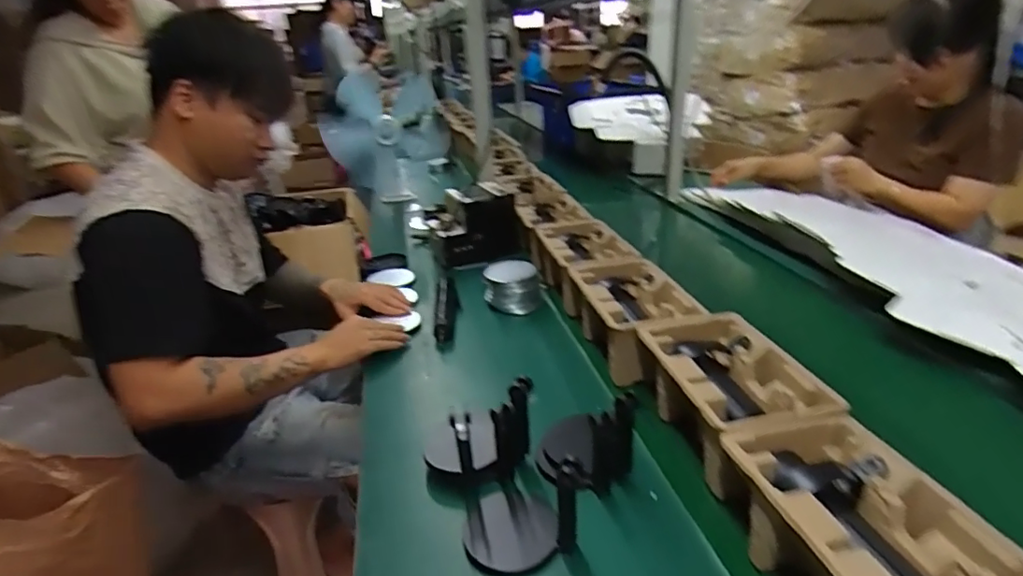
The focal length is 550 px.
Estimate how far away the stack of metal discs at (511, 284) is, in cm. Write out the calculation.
Endpoints: (484, 292), (540, 292)
Real size ≈ 10.8 cm
Size in pixels = 540 − 484 = 56 px
Depth = focal length × real size ÷ size in pixels = 550 × 10.8 ÷ 56 = 106.1 cm
